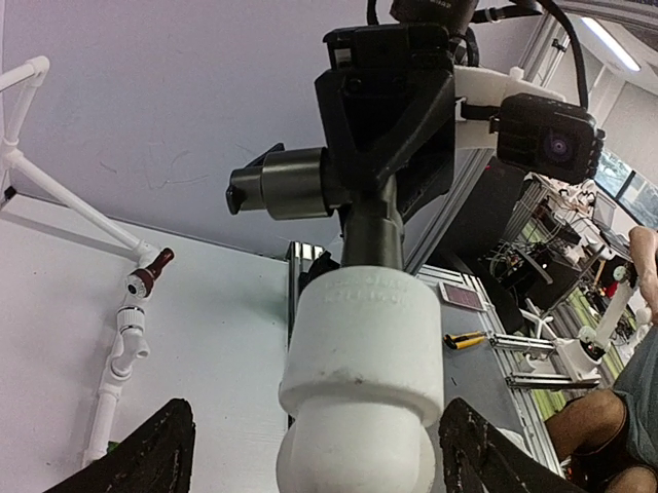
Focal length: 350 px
### Please report the distance between the lens and the spot at pixel x=376, y=371.
0.061 meters

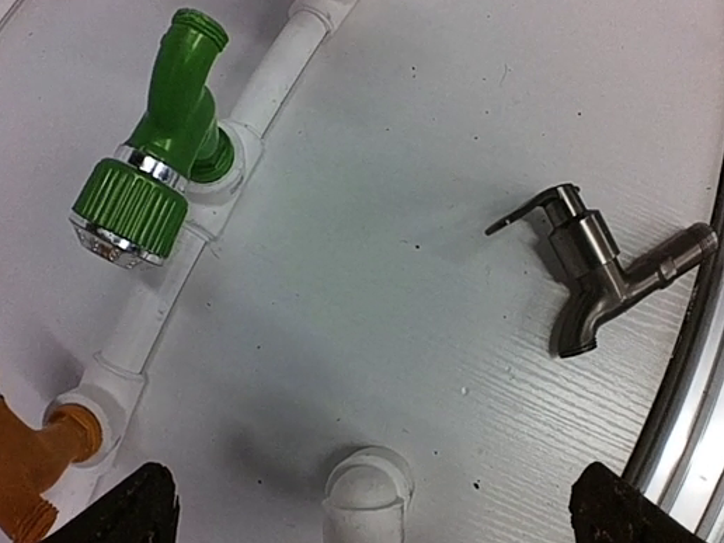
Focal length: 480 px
### Please report the distance between the lens and the spot at pixel x=410, y=418.
0.226 meters

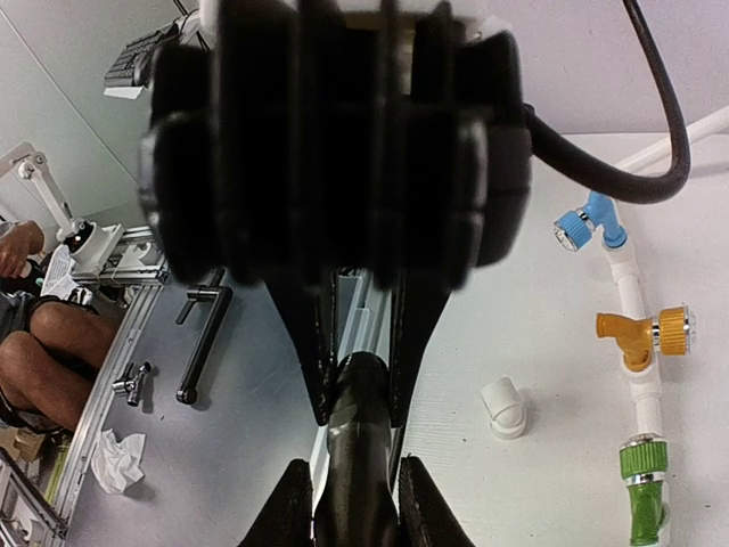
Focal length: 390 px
### Please report the distance between the lens and the spot at pixel x=386, y=426.
0.110 meters

